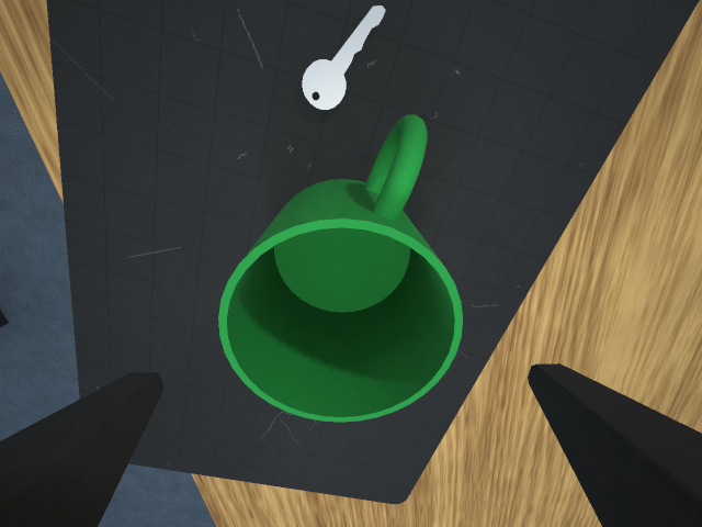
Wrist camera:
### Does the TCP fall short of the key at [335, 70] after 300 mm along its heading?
no

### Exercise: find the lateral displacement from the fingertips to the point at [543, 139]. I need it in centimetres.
right: 11.2 cm

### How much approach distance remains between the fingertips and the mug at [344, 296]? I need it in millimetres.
118 mm

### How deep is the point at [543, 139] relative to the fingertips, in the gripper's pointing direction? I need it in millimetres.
125 mm

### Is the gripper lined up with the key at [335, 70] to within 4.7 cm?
no

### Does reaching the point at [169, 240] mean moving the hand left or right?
left

